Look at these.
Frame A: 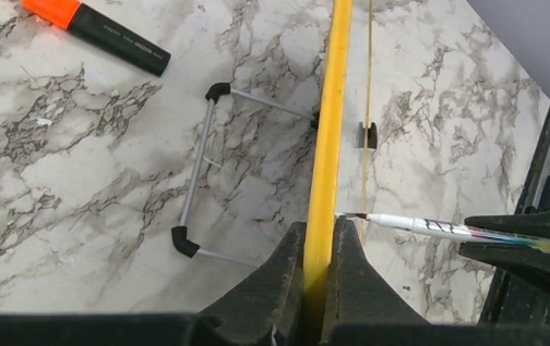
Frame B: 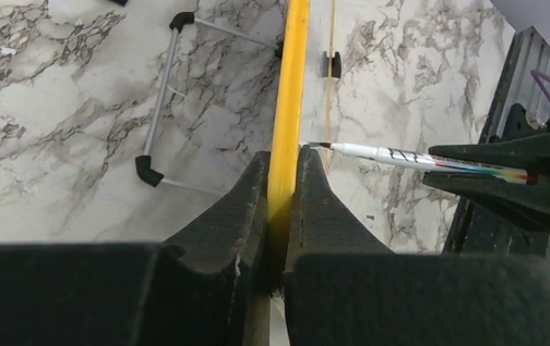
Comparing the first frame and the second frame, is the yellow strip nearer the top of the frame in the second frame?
Yes
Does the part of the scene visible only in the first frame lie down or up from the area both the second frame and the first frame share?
Up
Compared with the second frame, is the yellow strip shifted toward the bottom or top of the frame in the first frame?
Bottom
